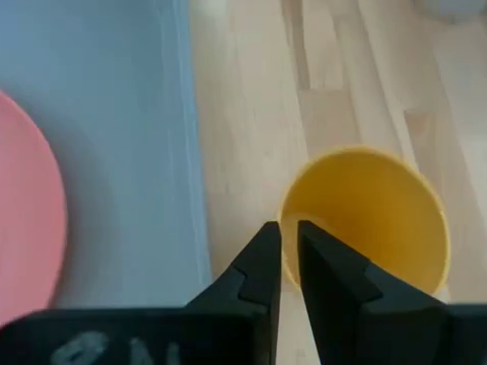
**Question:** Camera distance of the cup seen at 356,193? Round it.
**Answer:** Roughly 17 centimetres.

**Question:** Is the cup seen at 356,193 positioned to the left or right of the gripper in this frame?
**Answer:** Right.

